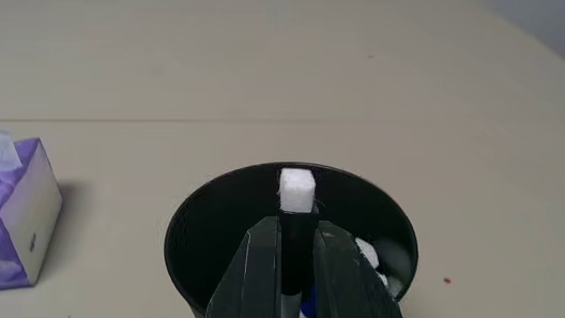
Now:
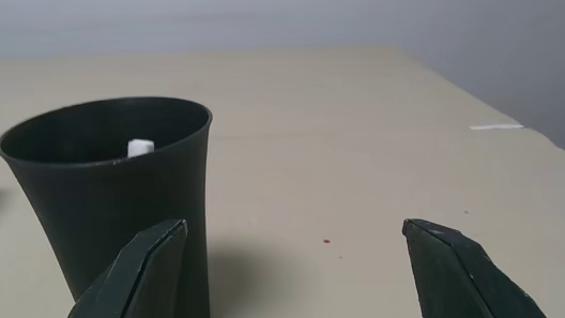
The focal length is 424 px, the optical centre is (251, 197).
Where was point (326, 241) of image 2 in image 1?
[447, 280]
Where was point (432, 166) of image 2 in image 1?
[549, 178]
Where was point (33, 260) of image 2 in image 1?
[134, 287]
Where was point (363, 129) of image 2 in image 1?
[459, 117]
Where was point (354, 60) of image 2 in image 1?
[431, 12]
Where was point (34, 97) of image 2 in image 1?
[86, 52]
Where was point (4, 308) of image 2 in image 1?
out of view
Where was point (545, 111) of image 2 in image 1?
out of view
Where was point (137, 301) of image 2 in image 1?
on the gripper
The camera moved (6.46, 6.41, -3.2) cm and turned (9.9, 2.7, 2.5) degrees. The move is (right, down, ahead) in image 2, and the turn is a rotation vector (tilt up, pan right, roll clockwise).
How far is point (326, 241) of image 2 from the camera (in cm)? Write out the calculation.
In image 1: (447, 280)
Lens distortion: small
With the camera's turn undone = (447, 280) rotated by (-9.9, -2.7, -2.5) degrees = (437, 348)
Shift in x = 437 − 326 = 111 px
Pixels from centre = 437 − 251 = 186 px
Depth = (focal length × move right − pixels from centre × move ahead) ÷ shift = (424 × 6.46 − 186 × (-3.2)) ÷ 111 = (2739.04 − (-595.2)) ÷ 111 = 3334.24 ÷ 111 = 30.0 cm
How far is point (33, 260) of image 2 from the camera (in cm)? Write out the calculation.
In image 1: (134, 287)
Lens distortion: small
With the camera's turn undone = (134, 287) rotated by (-9.9, -2.7, -2.5) degrees = (111, 375)
Shift in y = 375 − 260 = 115 px
Pixels from centre = 375 − 197 = 178 px
Depth = (focal length × move down − pixels from centre × move ahead) ÷ shift = (424 × 6.41 − 178 × (-3.2)) ÷ 115 = (2717.84 − (-569.6)) ÷ 115 = 3287.44 ÷ 115 = 28.6 cm
